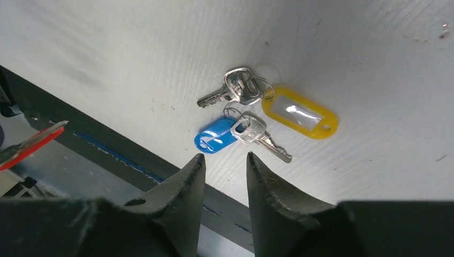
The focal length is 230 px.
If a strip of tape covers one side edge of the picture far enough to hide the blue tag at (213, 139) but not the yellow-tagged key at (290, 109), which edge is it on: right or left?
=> left
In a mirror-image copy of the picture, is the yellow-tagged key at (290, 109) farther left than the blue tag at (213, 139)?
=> yes
